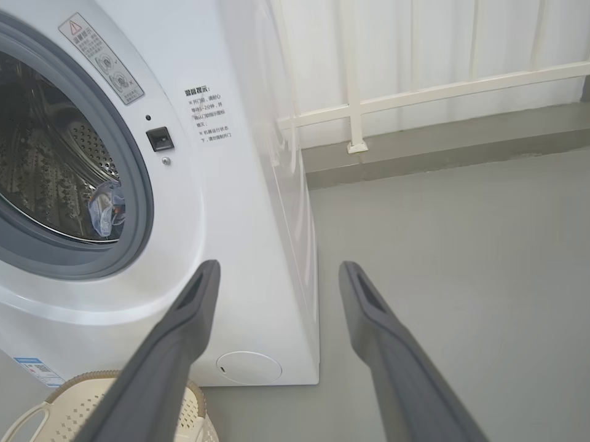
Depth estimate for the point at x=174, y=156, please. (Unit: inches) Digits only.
11.3
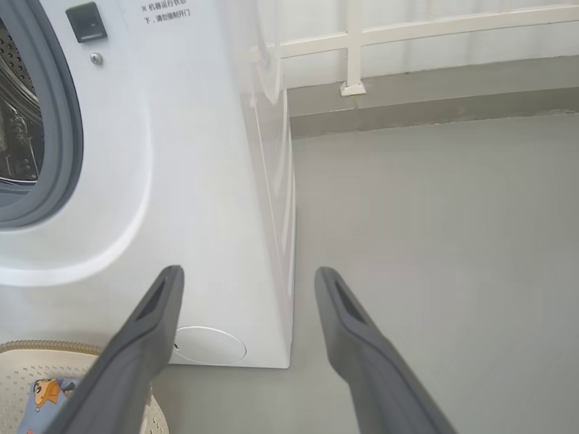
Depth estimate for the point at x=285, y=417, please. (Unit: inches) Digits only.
15.8
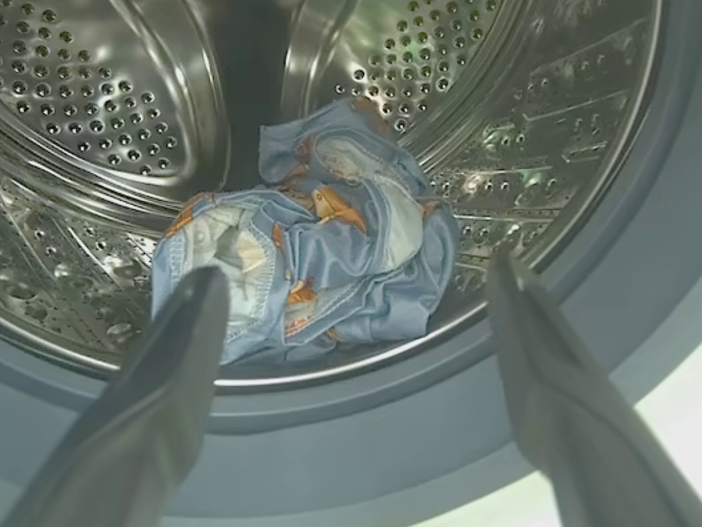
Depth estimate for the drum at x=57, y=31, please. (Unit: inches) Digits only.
16.8
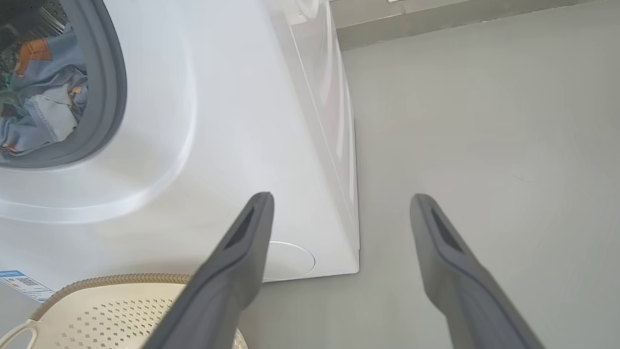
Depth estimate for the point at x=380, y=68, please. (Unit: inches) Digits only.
31.1
